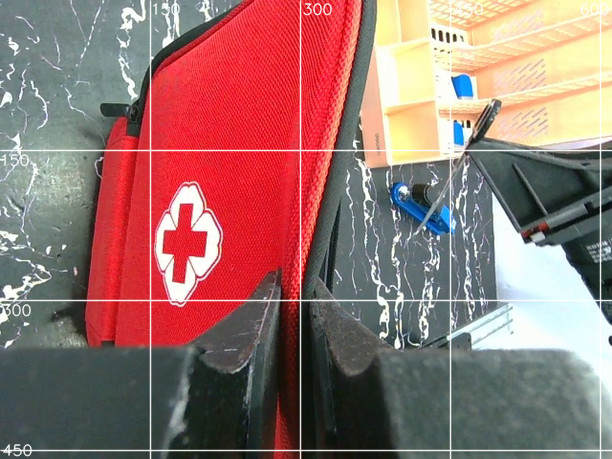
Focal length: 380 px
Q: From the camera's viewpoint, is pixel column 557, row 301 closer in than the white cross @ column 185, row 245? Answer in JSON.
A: {"answer": false}
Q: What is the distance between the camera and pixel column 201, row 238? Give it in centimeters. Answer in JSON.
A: {"answer_cm": 18.5}
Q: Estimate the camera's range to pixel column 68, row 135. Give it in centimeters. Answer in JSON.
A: {"answer_cm": 33.3}
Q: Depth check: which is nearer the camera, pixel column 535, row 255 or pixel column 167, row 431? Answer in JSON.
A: {"answer": "pixel column 167, row 431"}
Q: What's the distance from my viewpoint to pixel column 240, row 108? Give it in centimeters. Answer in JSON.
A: {"answer_cm": 17.2}
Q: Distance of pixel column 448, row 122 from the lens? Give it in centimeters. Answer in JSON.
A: {"answer_cm": 64.5}
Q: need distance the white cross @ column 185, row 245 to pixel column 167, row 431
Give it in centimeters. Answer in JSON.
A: {"answer_cm": 16.8}
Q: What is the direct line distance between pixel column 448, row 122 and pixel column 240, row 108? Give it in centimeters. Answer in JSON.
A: {"answer_cm": 56.8}
